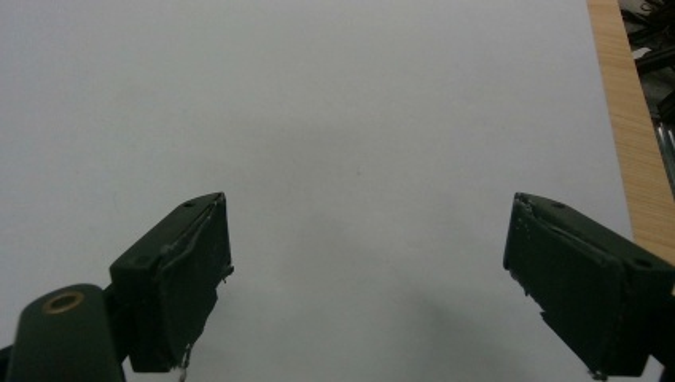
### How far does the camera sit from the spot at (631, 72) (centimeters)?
Maybe 22.6 cm.

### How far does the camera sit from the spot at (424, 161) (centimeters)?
Maybe 15.8 cm.

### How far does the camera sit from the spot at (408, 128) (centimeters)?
Maybe 16.9 cm.

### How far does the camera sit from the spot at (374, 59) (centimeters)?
Maybe 19.5 cm.

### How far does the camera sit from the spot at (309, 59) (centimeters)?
Maybe 19.1 cm.

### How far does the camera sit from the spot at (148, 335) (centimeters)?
Maybe 6.5 cm.

